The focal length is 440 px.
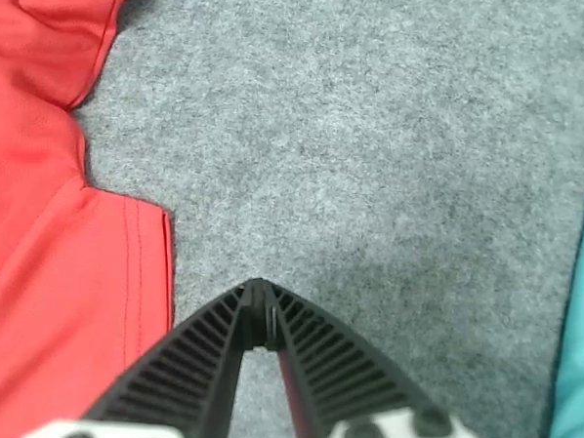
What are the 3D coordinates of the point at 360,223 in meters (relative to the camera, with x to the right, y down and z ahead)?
(0.031, 0.002, 0.198)

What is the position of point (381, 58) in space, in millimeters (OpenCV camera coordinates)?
(46, -83, 226)

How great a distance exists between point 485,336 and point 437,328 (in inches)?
0.80

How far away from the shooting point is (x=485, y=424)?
0.572ft

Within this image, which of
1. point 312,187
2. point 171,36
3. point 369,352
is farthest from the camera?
point 171,36

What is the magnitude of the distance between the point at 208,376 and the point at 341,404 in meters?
0.029

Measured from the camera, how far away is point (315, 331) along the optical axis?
4.19 inches

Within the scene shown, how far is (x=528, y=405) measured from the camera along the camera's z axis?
0.177 metres

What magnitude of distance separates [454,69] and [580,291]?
120mm

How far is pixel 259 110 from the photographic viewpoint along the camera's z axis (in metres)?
0.214

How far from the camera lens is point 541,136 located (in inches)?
8.46

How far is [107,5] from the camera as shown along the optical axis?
211 millimetres

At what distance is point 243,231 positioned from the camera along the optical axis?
0.196m

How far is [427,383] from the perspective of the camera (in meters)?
0.179

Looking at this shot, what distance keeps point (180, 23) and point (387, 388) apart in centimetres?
21.1

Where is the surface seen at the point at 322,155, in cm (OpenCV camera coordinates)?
(1.5, -3.0, 20.8)

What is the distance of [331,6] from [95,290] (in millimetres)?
183

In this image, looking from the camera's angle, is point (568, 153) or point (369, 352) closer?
point (369, 352)

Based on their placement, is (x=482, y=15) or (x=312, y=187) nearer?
(x=312, y=187)

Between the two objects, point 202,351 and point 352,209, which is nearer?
point 202,351

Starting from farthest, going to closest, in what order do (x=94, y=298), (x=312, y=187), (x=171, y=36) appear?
(x=171, y=36) > (x=312, y=187) > (x=94, y=298)

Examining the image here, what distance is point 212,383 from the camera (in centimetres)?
8.9

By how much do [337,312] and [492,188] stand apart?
0.093m
